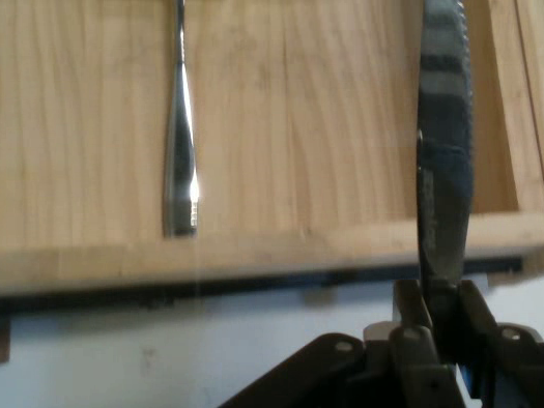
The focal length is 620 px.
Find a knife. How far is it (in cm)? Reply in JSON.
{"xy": [444, 177], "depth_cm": 17.0}
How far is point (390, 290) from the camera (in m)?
0.387
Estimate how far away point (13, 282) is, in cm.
28.0
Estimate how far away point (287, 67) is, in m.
0.412
